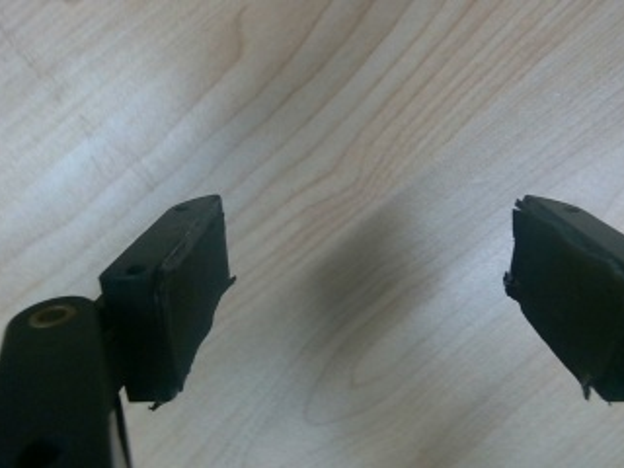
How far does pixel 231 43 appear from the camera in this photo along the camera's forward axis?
156 millimetres

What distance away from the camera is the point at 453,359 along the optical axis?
0.15 meters

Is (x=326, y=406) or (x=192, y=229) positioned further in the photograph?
(x=326, y=406)

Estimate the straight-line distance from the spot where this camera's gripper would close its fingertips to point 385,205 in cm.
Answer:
4.8

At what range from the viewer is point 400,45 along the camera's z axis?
0.15m

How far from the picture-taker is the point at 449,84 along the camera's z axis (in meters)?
0.15

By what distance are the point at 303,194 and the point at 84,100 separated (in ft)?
0.28

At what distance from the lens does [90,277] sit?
158 millimetres

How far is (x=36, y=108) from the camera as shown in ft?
0.53

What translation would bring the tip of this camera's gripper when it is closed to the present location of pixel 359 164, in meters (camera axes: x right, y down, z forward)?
(0.005, -0.021, 0.046)

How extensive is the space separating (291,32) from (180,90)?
0.150 feet

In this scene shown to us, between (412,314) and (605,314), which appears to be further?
(412,314)

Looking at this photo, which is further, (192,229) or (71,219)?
(71,219)

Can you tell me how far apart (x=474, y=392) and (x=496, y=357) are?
0.01 metres

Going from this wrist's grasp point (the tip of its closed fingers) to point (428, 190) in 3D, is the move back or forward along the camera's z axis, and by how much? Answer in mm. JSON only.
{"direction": "forward", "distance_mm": 44}

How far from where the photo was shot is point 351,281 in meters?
0.15

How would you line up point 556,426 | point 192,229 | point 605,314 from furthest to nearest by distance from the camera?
1. point 556,426
2. point 192,229
3. point 605,314

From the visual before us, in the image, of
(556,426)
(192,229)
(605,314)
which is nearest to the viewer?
(605,314)

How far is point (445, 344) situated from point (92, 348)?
0.393ft

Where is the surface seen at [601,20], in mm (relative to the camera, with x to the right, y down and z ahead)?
(107, -79, 148)

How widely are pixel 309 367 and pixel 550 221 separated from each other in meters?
0.10

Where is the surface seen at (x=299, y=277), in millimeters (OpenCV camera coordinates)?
(-4, 16, 154)

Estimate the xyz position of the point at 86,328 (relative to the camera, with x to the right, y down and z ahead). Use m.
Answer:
(-0.036, 0.015, 0.070)

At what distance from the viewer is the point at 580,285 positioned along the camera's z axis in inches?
3.07

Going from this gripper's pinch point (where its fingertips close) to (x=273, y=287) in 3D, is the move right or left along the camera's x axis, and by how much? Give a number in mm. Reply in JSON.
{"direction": "left", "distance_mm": 26}

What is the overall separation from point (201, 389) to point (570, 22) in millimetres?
190

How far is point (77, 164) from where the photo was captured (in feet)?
0.52
